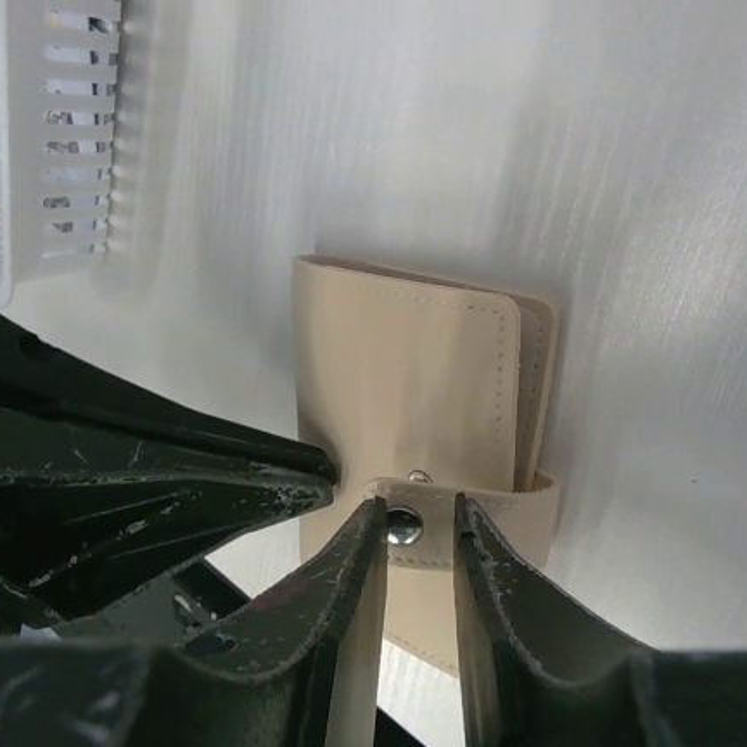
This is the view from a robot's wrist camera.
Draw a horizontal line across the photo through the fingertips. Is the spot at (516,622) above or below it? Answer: The spot at (516,622) appears below the fingertips in the photo.
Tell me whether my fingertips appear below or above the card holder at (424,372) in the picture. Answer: The fingertips appear below the card holder at (424,372) in the picture.
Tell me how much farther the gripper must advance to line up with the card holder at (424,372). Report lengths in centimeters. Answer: Around 3.4cm to go.
